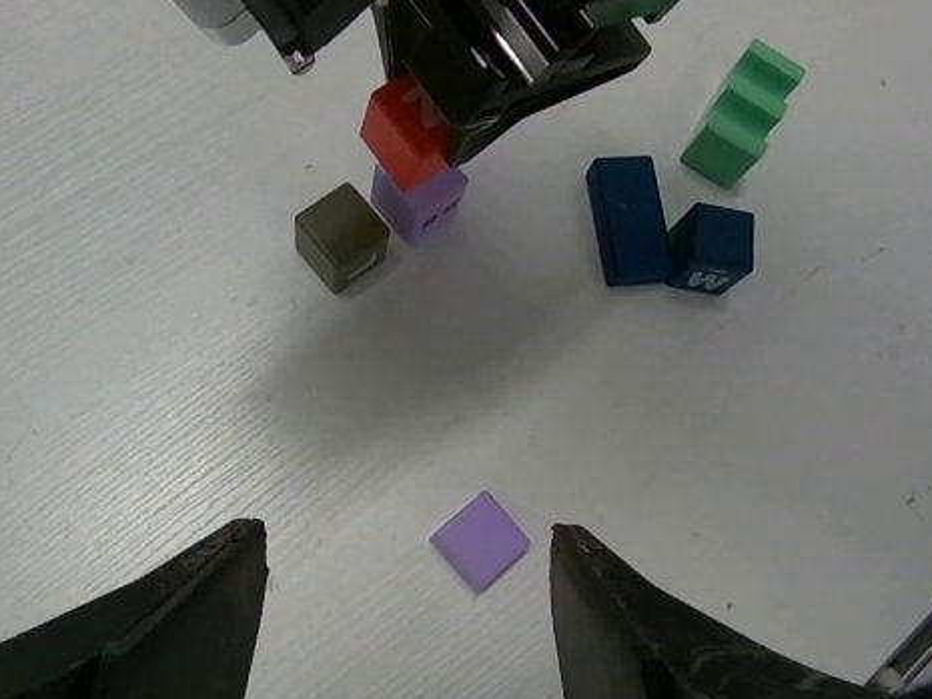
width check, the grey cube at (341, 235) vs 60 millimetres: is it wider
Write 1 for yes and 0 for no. 0
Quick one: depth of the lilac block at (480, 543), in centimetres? 32.5 centimetres
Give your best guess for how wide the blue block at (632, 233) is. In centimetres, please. 3.1 centimetres
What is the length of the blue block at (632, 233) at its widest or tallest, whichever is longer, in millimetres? 61 millimetres
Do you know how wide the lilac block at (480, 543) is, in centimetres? 3.2 centimetres
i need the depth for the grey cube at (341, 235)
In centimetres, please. 32.5 centimetres
